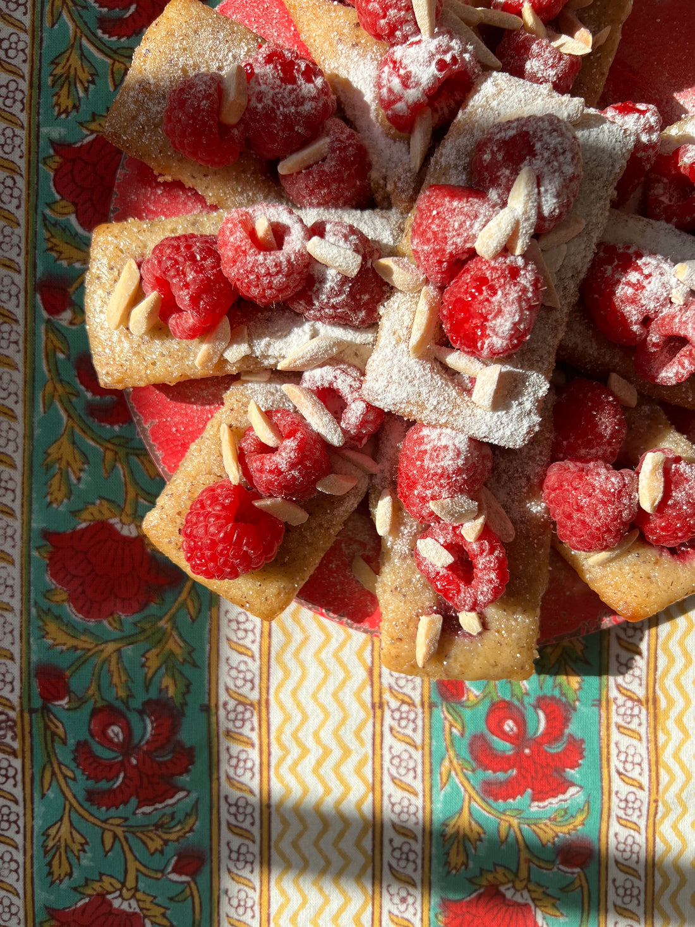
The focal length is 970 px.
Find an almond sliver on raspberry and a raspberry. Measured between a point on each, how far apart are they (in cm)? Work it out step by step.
Almond sliver on raspberry: pixel (651, 480), depth: about 22.3 cm
Raspberry: pixel (534, 154), depth: about 20.6 cm
Offset in the image plane: about 7.6 cm
Depth offset = 22.3 - 20.6 = 1.7 cm
Total distance = sqrt(offset in the image plane^2 + depth offset^2) = sqrt(7.6^2 + 1.7^2) = 7.8 cm
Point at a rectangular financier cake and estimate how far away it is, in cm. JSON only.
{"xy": [539, 351], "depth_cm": 22.3}
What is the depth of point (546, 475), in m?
0.23
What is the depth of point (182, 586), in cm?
28.3
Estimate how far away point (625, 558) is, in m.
0.24
